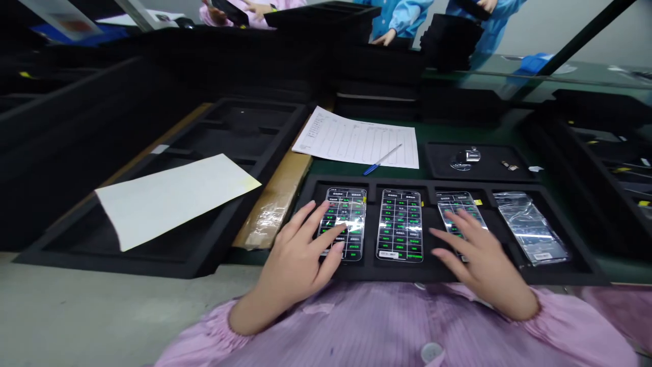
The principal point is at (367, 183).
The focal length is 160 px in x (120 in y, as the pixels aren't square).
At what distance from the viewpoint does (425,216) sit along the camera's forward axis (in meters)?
0.299

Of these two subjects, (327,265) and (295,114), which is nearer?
(327,265)

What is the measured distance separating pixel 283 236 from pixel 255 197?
5.63 inches

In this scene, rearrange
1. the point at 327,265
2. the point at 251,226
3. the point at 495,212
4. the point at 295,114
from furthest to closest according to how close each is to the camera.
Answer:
the point at 295,114, the point at 495,212, the point at 251,226, the point at 327,265

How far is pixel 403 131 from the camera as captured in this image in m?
0.472

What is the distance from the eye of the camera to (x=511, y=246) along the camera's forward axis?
0.865 ft

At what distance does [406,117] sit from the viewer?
0.488 m

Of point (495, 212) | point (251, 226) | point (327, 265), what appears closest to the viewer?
point (327, 265)

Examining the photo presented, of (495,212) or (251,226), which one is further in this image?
(495,212)

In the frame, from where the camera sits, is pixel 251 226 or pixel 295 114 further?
pixel 295 114

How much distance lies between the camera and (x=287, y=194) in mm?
309

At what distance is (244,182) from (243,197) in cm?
3.9

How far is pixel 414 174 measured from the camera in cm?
38.4

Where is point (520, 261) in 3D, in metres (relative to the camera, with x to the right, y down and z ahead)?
(0.237, 0.161, 0.251)

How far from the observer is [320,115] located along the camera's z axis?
0.437 m

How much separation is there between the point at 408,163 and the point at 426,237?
218 millimetres

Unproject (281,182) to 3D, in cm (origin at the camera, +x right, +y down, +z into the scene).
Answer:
(-17.4, -0.4, 32.3)

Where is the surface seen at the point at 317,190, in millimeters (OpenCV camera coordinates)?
(-102, 19, 326)

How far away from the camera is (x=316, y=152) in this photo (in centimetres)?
37.2

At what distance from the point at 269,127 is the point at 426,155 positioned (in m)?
0.373

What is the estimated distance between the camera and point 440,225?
11.38 inches

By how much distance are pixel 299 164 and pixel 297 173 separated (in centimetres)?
2.9

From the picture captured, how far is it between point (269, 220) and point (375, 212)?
18.2 centimetres
